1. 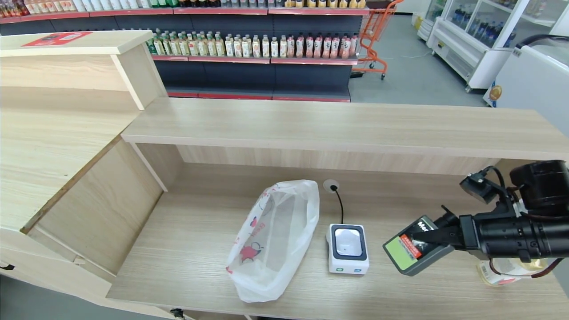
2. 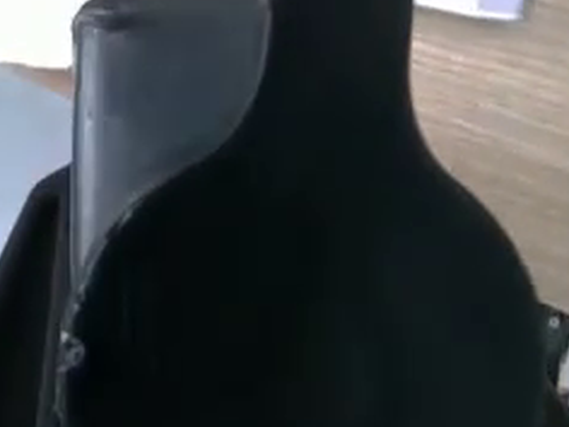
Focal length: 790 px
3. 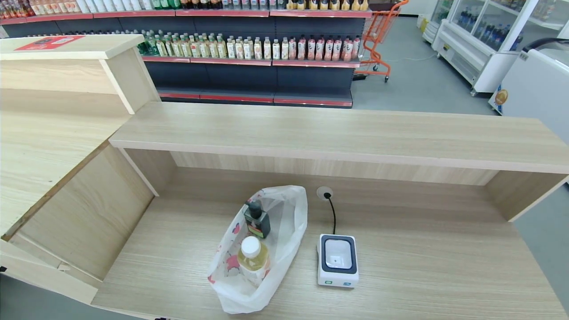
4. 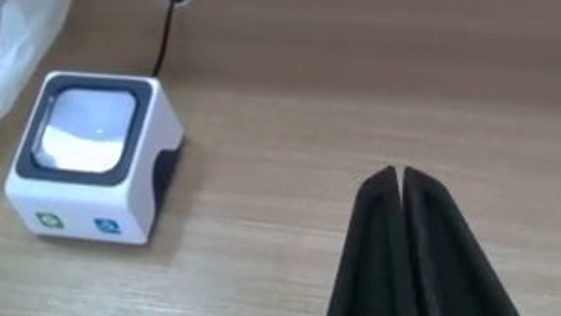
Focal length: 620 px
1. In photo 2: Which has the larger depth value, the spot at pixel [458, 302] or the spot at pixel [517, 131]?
The spot at pixel [517, 131]
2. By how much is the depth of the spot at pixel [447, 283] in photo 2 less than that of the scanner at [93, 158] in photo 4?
39 cm
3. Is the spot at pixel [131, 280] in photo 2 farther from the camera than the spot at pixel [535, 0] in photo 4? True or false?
False
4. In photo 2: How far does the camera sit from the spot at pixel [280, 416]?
6 cm
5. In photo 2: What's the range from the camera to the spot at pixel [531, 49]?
32 cm
